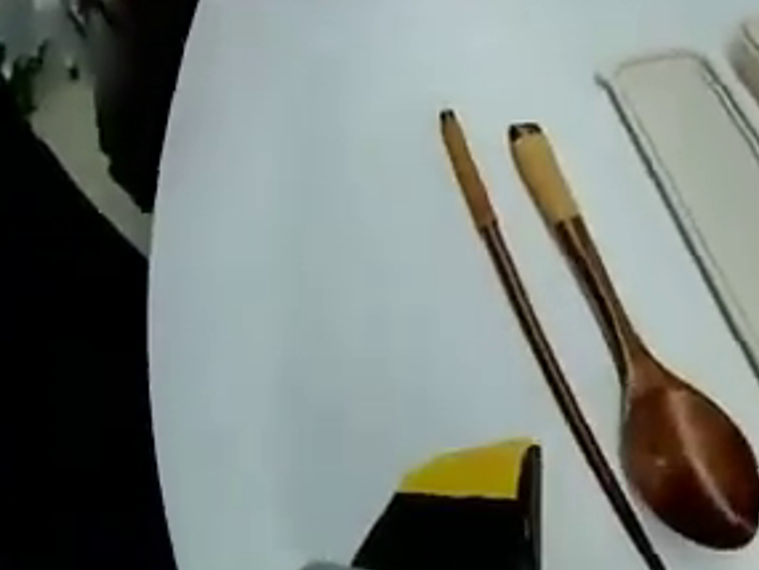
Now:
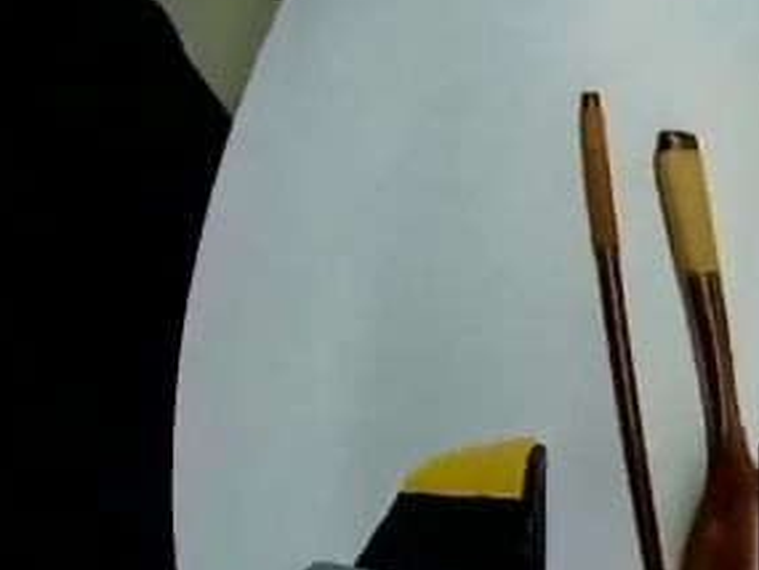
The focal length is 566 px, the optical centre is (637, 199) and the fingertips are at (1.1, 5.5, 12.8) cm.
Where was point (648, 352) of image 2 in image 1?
[541, 292]
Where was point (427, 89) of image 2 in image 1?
[312, 139]
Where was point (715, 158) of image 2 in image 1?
[557, 136]
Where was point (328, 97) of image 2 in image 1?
[232, 163]
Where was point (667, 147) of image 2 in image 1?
[517, 137]
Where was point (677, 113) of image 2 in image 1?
[519, 109]
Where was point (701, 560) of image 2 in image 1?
[639, 444]
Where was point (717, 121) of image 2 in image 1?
[554, 106]
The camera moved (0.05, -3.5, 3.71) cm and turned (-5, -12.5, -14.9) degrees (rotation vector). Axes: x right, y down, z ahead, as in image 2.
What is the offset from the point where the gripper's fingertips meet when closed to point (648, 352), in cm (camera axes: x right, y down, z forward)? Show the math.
Same point in image 1: (541, 292)
Lens distortion: small
Without the rotation = (541, 292) rotated by (5, 12.5, 14.9) degrees = (651, 230)
Parallax in y = 230 − 352 = -122 px
Pixels from centre = 230 − 199 = 31 px
Depth = (focal length × move down − pixels from centre × move ahead) / parallax = (566 × (-3.5) − 31 × 3.71) / (-122) = (-1981 − 115.01) / (-122) = -2096.01 / (-122) = 17.2 cm
Right of the camera ≈ 0.3 cm
Down from the camera ≈ 4.8 cm
Offset = (right, down, depth) − fingertips = (0.3, 4.8, 17.2) − (1.1, 5.5, 12.8) = (-0.8, -0.7, 4.4) cm
Would the fingertips close on that exact spot? no
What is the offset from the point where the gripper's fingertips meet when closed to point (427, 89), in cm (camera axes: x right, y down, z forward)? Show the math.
Same point in image 1: (312, 139)
Lens distortion: too large to triangulate
Depth ≈ 20.9 cm
Right of the camera ≈ -8.3 cm
Down from the camera ≈ -4.3 cm
Offset = (right, down, depth) − fingertips = (-8.3, -4.3, 20.9) − (1.1, 5.5, 12.8) = (-9.4, -9.8, 8.1) cm
Would the fingertips close on that exact spot? no
